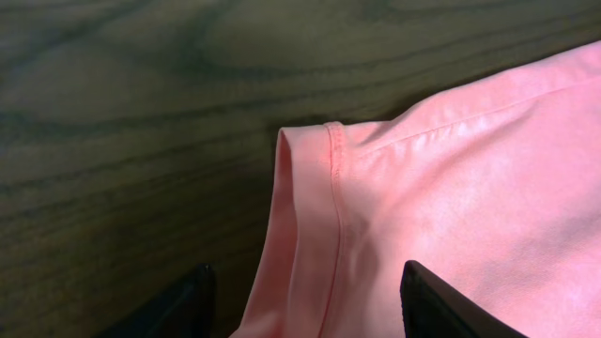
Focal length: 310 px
On the wrist cam picture, the pink cloth near x=455, y=187 is away from where the fingers aim, vertically, by 5 mm up.
Only counting the approach direction, the pink cloth near x=455, y=187 is forward of the fingertip plane by 48 mm.
